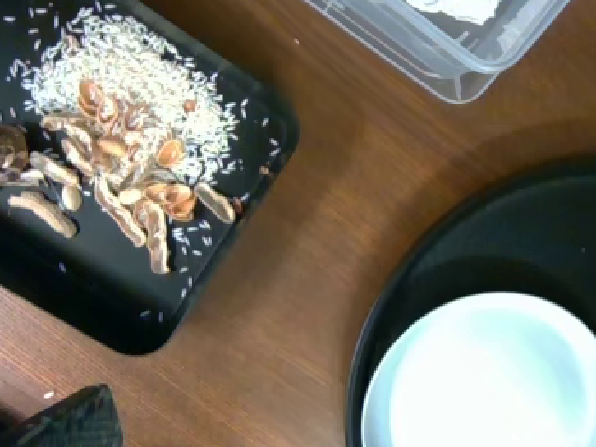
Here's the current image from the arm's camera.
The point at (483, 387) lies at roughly 37.2cm from the camera.
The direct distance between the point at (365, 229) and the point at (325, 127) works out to 7.5cm.
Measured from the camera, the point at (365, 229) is 36.9cm away.
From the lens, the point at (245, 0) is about 35.7cm away.
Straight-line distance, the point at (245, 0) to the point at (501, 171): 20.8cm.
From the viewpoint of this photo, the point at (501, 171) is 36.0cm away.
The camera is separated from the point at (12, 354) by 38.9cm.
